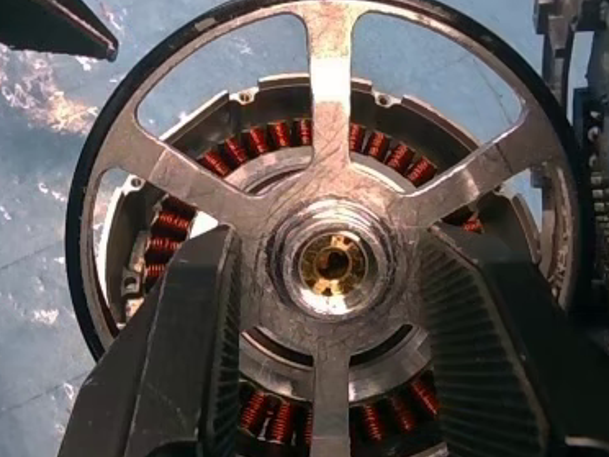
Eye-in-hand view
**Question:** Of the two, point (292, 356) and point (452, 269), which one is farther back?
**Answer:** point (292, 356)

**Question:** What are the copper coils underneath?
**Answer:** The copper coils are under the spoked metal wheel.

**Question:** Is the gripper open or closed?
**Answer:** Partly open

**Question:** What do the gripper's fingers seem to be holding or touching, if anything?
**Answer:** The dark ridged fingers appear to be on either side of the metal wheel's central hub, but it isn't clear whether they are touching it.

